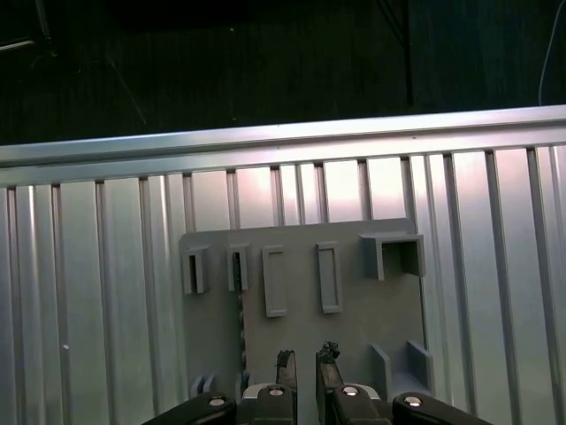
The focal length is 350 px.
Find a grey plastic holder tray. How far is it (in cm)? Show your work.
Location: (339, 282)
Endpoints: (186, 332), (422, 316)
Span in the image = √((422 - 186)² + (332 - 316)²) = 237 px
Actual span ≈ 20.6 cm
Distance = focal length × actual span / span in the image = 350 × 20.6 / 237 = 30.4 cm
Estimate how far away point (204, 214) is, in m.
0.313
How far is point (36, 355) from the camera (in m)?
0.305
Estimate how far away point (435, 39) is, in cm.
119.0
